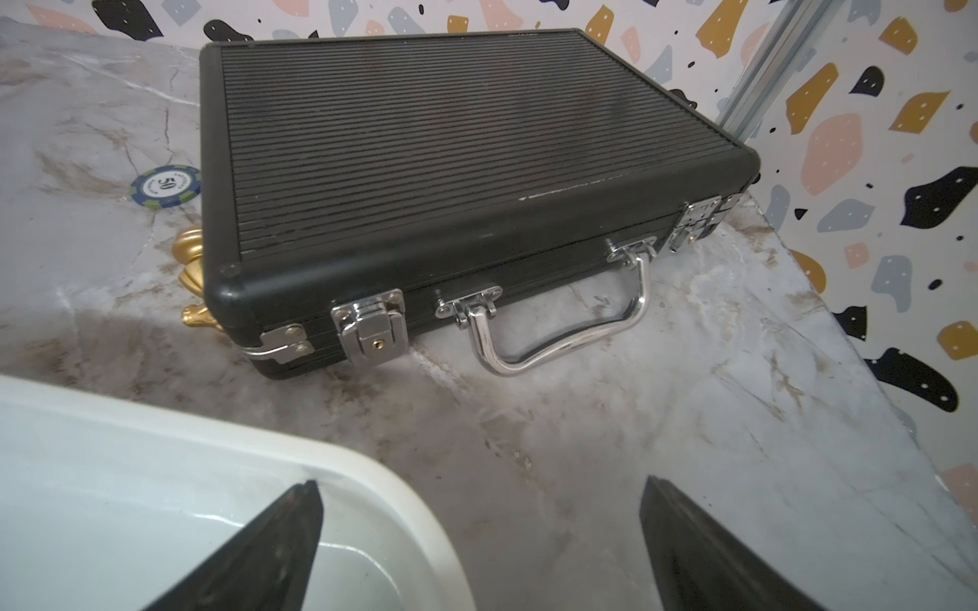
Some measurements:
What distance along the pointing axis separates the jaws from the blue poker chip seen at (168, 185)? 166 mm
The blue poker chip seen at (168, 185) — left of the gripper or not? Yep
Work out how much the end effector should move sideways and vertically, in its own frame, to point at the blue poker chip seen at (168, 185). 205 mm left; 53 mm up
